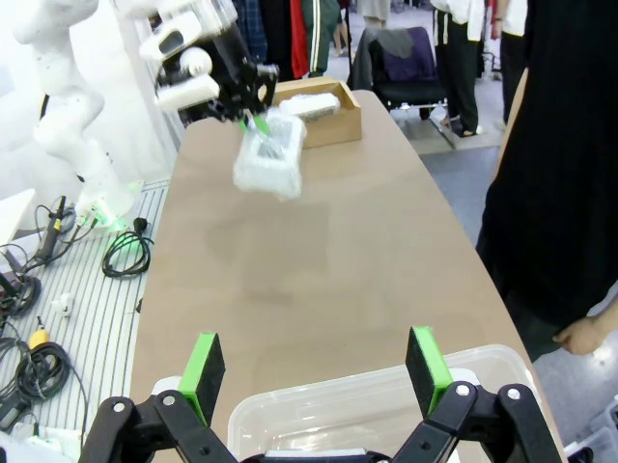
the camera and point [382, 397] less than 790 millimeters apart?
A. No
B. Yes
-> B
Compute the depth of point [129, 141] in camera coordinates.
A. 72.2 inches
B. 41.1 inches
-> A
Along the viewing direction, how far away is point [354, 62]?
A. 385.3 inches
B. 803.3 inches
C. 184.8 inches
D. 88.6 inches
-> D
